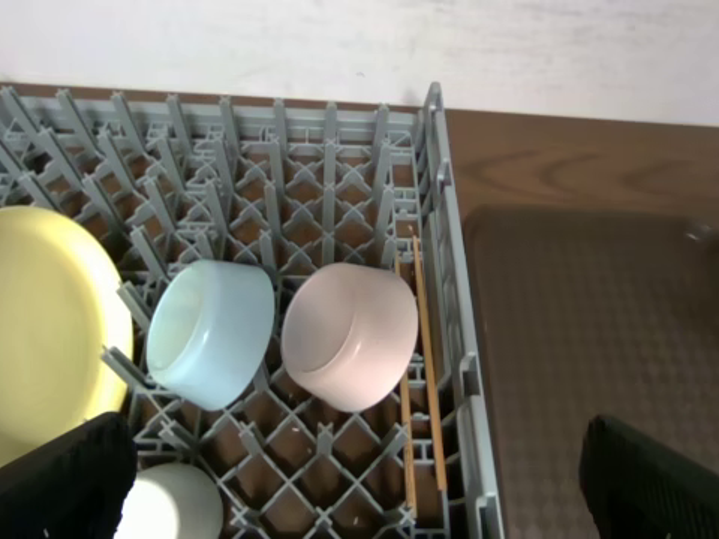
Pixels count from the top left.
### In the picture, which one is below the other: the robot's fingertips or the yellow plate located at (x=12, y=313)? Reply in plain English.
The robot's fingertips appear below the yellow plate located at (x=12, y=313) in the picture.

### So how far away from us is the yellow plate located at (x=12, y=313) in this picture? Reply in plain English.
Around 330 mm.

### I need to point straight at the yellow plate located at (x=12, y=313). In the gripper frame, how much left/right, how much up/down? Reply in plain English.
Move the gripper 231 mm left and 100 mm down.

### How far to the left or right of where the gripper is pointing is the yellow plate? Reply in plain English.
Something like 231 mm left.

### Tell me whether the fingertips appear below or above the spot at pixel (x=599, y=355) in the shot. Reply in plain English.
In the shot, the fingertips are below the spot at pixel (x=599, y=355).

